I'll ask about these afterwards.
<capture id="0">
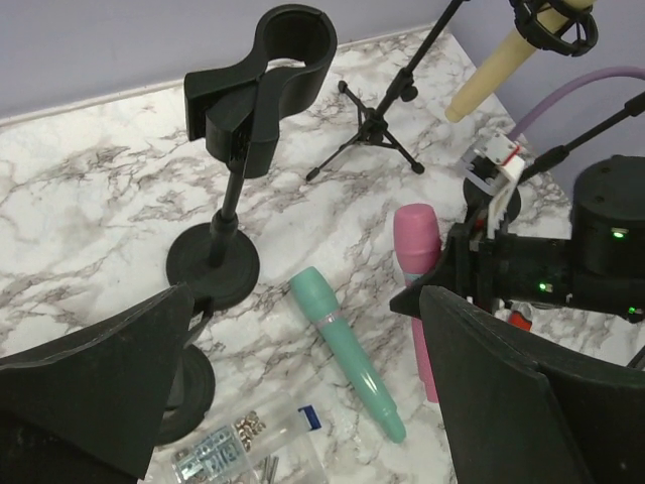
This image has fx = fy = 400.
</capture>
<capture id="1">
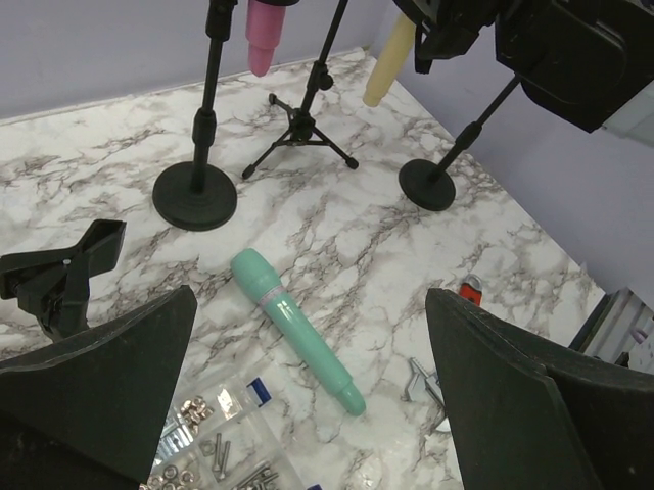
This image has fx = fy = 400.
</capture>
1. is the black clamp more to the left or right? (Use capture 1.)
Left.
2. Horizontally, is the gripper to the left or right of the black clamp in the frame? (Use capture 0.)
Left.
